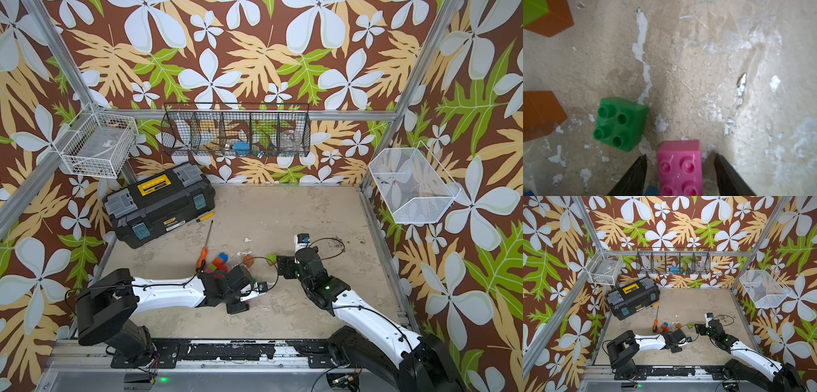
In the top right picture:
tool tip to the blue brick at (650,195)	4cm
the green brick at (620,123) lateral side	left
